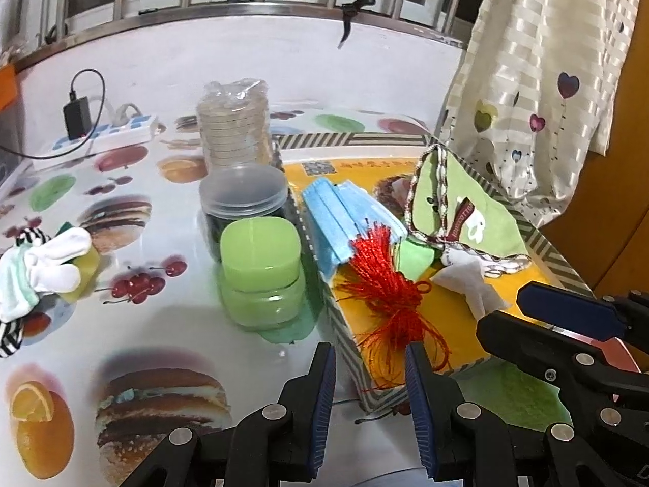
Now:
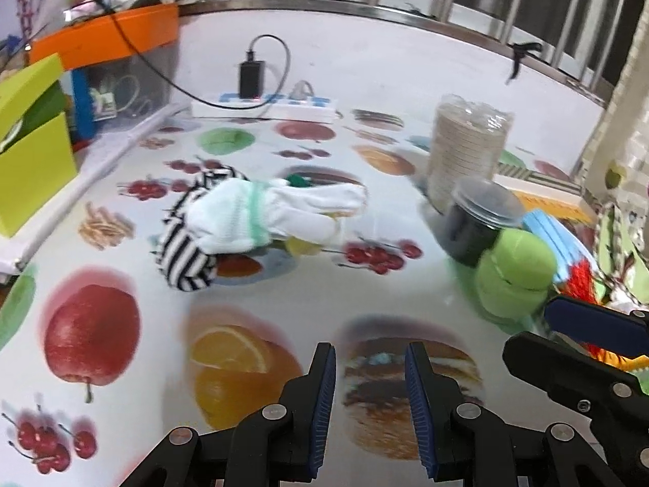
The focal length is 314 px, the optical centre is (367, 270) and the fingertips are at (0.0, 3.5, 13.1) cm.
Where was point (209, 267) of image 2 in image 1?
[15, 332]
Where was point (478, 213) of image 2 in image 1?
[217, 211]
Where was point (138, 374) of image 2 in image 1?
out of view
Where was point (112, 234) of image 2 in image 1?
out of view
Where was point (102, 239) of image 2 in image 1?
out of view
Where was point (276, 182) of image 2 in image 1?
[35, 243]
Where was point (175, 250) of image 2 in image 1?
out of view
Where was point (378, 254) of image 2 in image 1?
[140, 281]
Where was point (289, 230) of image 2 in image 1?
[46, 286]
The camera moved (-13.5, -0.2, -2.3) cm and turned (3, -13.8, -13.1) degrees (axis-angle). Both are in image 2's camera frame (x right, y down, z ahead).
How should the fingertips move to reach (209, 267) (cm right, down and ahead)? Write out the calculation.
Match in image 1: (15, 332)
Lens distortion: too large to triangulate
Depth by eye ≈ 20.5 cm
Right of the camera ≈ -11.3 cm
Down from the camera ≈ -0.2 cm
Offset = (right, down, depth) − fingertips = (-11.3, -0.2, 20.5) − (0.0, 3.5, 13.1) = (-11.3, -3.7, 7.4) cm
Between the fingers? no
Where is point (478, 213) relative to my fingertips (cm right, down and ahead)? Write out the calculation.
Match in image 1: (217, 211)
Lens distortion: too large to triangulate
Depth by eye ≈ 24.3 cm
Right of the camera ≈ 9.1 cm
Down from the camera ≈ -4.7 cm
Offset = (right, down, depth) − fingertips = (9.1, -4.7, 24.3) − (0.0, 3.5, 13.1) = (9.1, -8.2, 11.2) cm
Between the fingers? no
